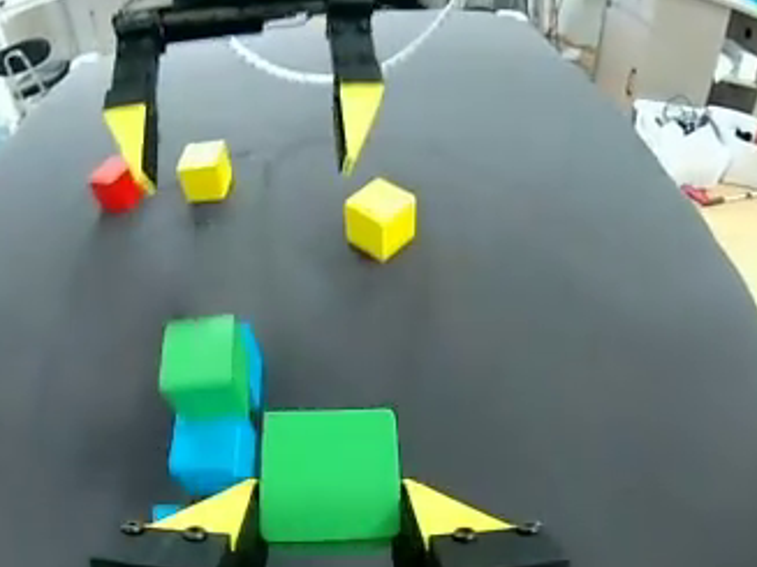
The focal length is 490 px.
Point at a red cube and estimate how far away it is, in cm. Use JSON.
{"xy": [116, 193], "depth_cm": 34.0}
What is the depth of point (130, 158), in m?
0.198
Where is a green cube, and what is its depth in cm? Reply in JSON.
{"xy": [329, 464], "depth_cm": 10.6}
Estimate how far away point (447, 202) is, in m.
0.326
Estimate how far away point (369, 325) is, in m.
0.264
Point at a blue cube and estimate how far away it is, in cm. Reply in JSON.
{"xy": [209, 459], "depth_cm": 18.9}
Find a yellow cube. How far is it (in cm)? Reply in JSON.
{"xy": [380, 211], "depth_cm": 27.8}
